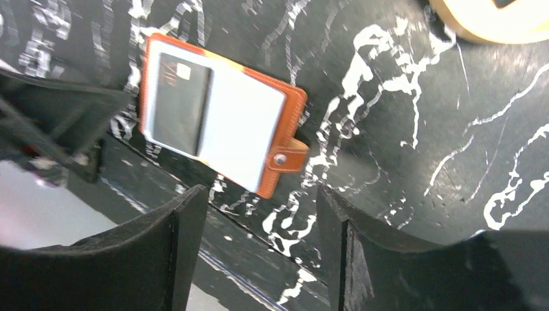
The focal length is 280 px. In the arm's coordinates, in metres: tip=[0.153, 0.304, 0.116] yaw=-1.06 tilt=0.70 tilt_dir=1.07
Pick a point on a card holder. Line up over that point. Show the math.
Card holder: at (287, 152)
Where the gripper would land: (308, 150)
Gap right in the image: about -0.013 m
Gap up in the image: about 0.002 m
Image right, in the arm's axes = (cos(yaw), sin(yaw)) = (cos(-1.06), sin(-1.06)) = (0.489, -0.872)
Image up, in the arm's axes = (-sin(yaw), cos(yaw)) = (0.872, 0.489)
Move = gap right * image right + gap up * image up = -0.013 * (0.489, -0.872) + 0.002 * (0.872, 0.489) = (-0.005, 0.012) m
Goal = tip + move = (0.153, 0.304) + (-0.005, 0.012) = (0.148, 0.316) m
Length of the move = sqrt((-0.005)^2 + 0.012^2) = 0.013 m
Lined up already (within 0.02 m)? 0.013 < 0.02, so yes
